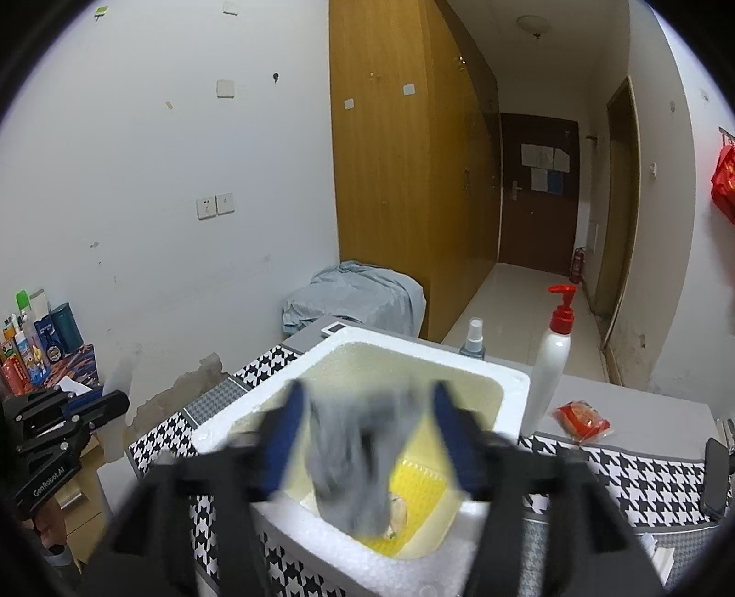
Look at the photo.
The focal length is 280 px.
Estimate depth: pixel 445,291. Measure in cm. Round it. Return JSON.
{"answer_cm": 173}

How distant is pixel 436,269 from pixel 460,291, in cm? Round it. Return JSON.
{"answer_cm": 65}

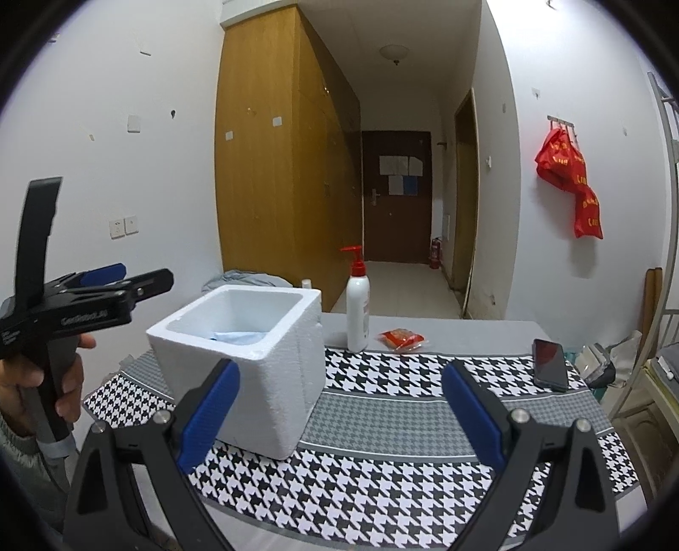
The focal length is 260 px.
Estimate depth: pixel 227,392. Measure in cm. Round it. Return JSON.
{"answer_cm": 10}

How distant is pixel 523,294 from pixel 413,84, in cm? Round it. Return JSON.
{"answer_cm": 300}

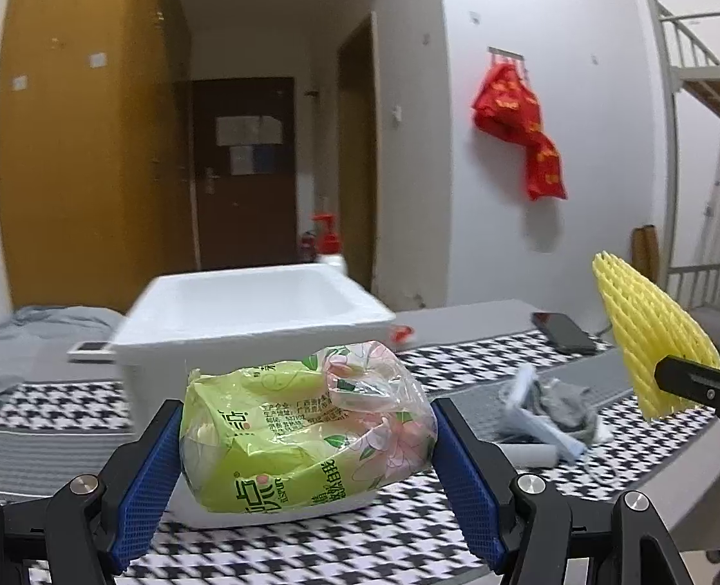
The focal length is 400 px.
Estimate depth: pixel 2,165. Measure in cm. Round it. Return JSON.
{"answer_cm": 103}

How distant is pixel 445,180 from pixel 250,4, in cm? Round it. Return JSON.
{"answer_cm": 266}

